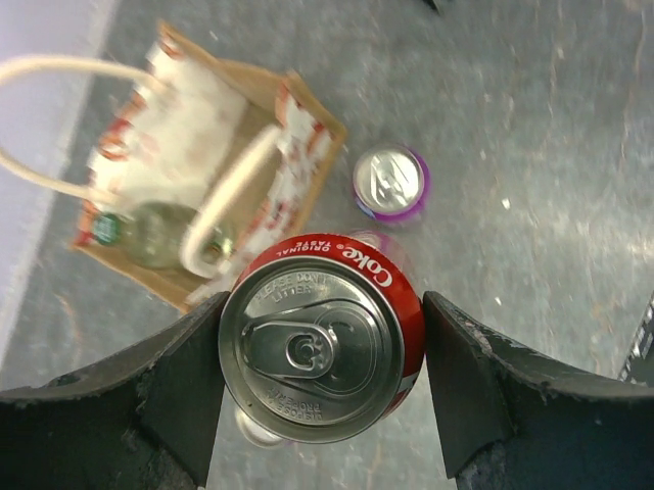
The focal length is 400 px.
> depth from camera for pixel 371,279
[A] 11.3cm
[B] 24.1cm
[A] 11.3cm
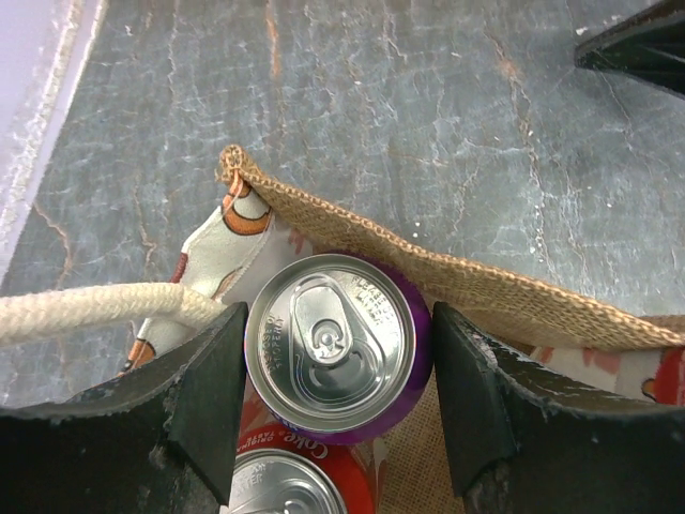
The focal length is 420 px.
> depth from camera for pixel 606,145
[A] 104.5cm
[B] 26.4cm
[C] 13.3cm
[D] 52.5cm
[B] 26.4cm
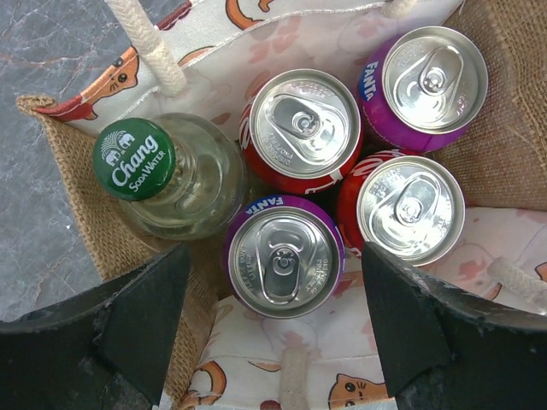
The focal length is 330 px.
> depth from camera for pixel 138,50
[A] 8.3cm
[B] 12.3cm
[B] 12.3cm
